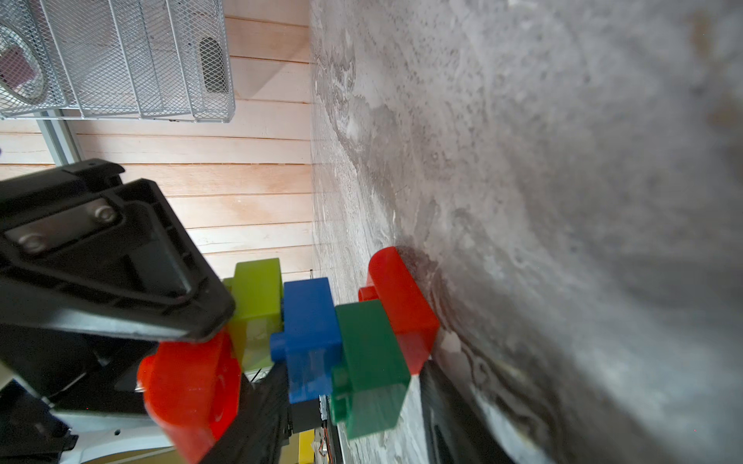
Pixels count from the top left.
In a horizontally flipped copy of this photo, which side would the green brick seen at (256, 285) be on compared with the lego seen at (372, 374), left or right?

Right

If the photo were a map with north at the top, would the lego seen at (372, 374) be north of the green brick seen at (256, 285)?

No

For someone standing across from the camera and looking straight back at it, is the lego seen at (372, 374) to the right or left of the green brick seen at (256, 285)?

Left

